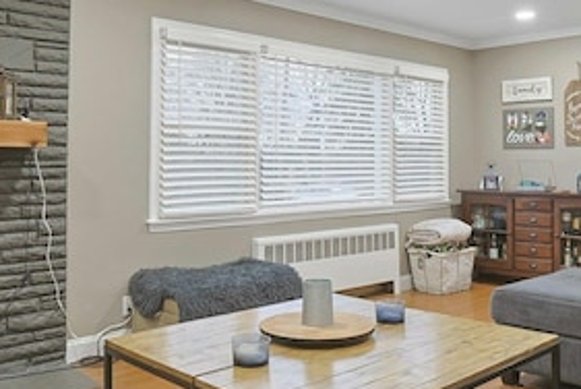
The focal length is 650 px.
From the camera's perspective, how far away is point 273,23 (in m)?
5.08

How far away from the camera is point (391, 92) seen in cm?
609

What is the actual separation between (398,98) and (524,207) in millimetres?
1626

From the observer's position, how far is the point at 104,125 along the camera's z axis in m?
4.08

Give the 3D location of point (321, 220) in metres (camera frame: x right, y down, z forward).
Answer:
(0.26, 0.22, 5.43)

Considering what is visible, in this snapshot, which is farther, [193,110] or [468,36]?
[468,36]

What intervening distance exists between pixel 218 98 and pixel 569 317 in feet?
8.93

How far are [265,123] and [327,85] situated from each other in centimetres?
80

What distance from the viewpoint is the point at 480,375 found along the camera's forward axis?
6.87 feet

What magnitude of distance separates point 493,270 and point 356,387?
4917 mm

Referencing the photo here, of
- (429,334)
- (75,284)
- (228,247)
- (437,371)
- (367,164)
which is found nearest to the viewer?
(437,371)

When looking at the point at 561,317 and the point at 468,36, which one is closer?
the point at 561,317

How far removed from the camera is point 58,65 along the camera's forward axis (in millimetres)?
3882

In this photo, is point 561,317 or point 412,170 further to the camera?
point 412,170

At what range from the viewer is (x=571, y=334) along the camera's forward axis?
3206mm

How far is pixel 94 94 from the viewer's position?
4034mm

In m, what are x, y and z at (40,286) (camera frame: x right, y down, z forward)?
(-1.46, 0.54, 3.80)

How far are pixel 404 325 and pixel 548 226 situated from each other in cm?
397

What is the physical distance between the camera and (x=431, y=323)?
274cm

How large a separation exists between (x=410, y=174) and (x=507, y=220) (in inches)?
42.3

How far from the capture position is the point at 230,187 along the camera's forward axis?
4.73 meters

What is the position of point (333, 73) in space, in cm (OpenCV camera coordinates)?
(37, -102, 556)

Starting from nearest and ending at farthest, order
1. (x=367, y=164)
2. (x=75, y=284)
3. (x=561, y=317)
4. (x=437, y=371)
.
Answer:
(x=437, y=371) < (x=561, y=317) < (x=75, y=284) < (x=367, y=164)
